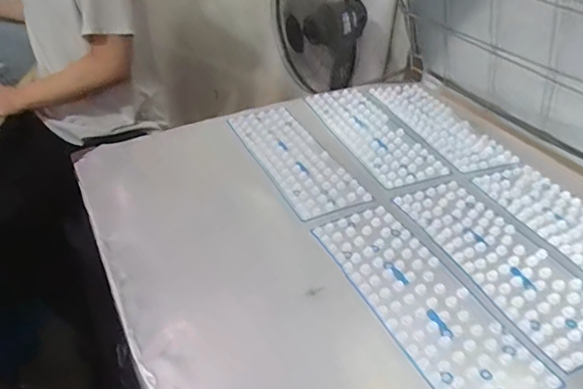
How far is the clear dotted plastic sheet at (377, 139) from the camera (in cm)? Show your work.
Opposite edges: (306, 99), (449, 174)
True size ≈ 25.1 cm
Size in the image = √((449 − 306)² + (174 − 99)²) = 161 px
Focal length ≈ 480 px
Distance = focal length × true size / size in the image = 480 × 25.1 / 161 = 74.8 cm
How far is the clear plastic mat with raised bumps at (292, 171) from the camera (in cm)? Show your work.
Opposite edges: (244, 111), (336, 210)
True size ≈ 20.1 cm
Size in the image = √((336 − 244)² + (210 − 111)²) = 135 px
Distance = focal length × true size / size in the image = 480 × 20.1 / 135 = 71.5 cm
